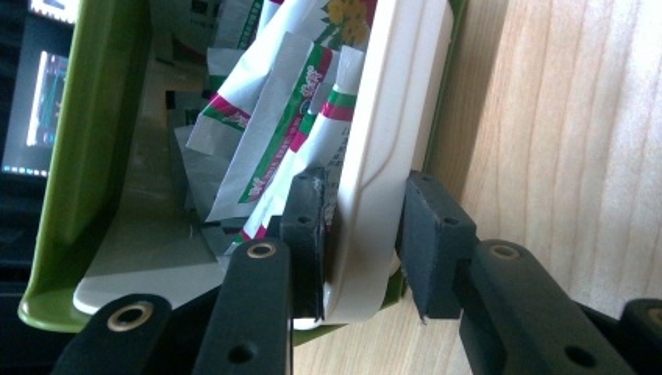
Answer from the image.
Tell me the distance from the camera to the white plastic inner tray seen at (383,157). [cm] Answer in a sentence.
The white plastic inner tray seen at (383,157) sits about 8.1 centimeters away.
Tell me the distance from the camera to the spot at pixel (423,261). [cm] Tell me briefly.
The spot at pixel (423,261) sits about 7.5 centimeters away.
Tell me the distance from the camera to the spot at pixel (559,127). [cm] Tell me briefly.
The spot at pixel (559,127) sits about 10.2 centimeters away.
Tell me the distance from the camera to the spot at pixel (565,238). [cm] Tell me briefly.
The spot at pixel (565,238) sits about 9.6 centimeters away.
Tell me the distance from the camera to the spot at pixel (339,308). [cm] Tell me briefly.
The spot at pixel (339,308) sits about 8.0 centimeters away.
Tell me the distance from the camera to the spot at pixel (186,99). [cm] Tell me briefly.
The spot at pixel (186,99) sits about 19.2 centimeters away.
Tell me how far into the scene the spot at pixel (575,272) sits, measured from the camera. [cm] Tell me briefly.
Roughly 9.2 centimeters from the viewpoint.
